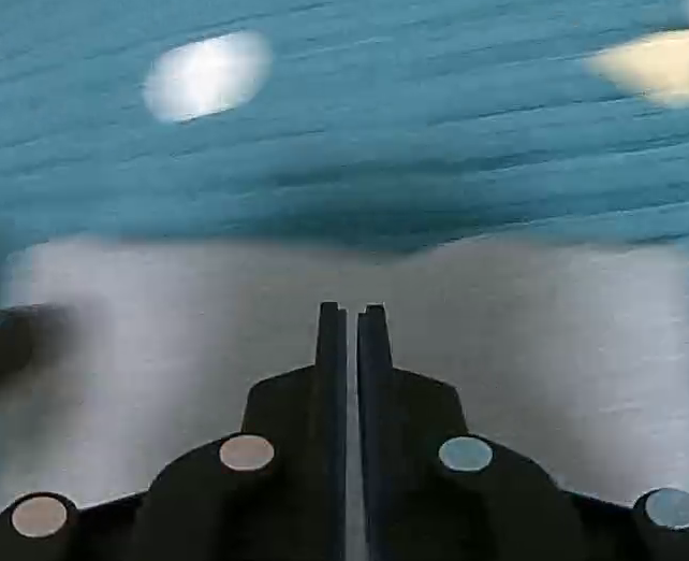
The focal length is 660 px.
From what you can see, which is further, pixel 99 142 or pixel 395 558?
pixel 99 142

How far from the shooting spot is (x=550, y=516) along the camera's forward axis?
0.071 metres

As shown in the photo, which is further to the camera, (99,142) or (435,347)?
(99,142)

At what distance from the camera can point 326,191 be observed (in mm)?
231

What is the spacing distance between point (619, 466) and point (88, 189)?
0.785 feet

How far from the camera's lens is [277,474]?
0.082m

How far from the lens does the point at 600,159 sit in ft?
0.631

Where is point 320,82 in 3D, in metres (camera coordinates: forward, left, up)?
(0.238, 0.009, 0.073)

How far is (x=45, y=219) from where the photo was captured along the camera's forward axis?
29.0 cm

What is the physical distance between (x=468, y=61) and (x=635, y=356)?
0.113m

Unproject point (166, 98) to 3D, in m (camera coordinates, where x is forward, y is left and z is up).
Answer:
(0.268, 0.076, 0.076)

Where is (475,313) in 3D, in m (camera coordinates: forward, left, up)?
(0.195, -0.039, -0.010)

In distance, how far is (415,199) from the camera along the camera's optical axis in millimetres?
217

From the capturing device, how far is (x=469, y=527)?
7.5 centimetres

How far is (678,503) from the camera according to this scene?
7.1 cm

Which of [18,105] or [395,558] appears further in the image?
[18,105]

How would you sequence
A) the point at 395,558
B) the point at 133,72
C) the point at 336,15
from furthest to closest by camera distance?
1. the point at 133,72
2. the point at 336,15
3. the point at 395,558

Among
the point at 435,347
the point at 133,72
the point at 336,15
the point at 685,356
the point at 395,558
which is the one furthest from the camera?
the point at 133,72

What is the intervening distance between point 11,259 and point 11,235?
0.012 meters

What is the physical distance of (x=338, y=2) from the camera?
23.9 centimetres

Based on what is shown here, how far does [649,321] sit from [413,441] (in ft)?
0.382

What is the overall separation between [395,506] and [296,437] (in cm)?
1.9

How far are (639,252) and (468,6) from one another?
0.105 meters
